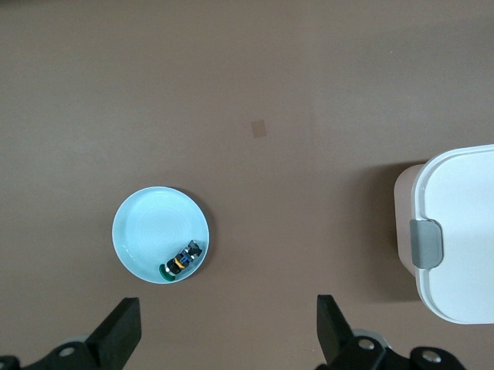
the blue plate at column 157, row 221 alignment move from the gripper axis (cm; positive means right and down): -16.7, 3.7
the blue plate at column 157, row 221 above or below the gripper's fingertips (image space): above
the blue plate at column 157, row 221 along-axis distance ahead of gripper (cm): 40.4
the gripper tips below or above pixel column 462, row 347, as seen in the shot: above
